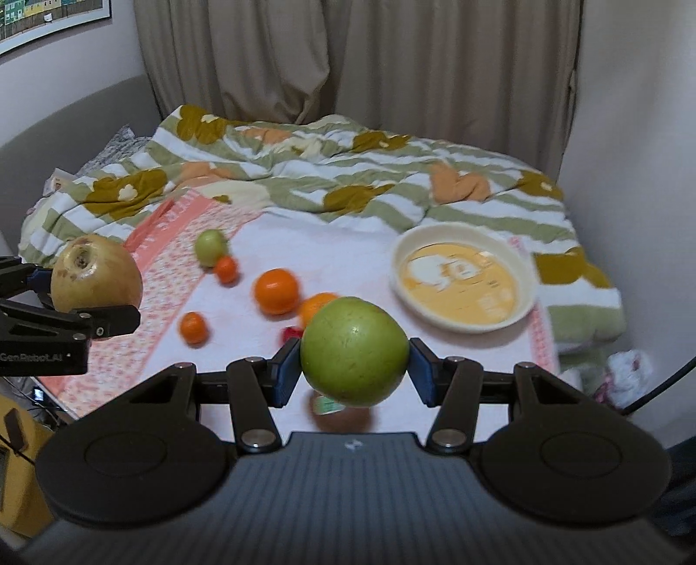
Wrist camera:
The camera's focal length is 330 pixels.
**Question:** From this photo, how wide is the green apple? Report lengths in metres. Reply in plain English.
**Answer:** Just about 0.045 m.

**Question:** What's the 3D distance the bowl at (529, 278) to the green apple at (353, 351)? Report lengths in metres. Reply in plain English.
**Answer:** That's roughly 0.361 m.

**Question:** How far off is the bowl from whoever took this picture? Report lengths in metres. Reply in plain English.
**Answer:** It's about 0.389 m away.

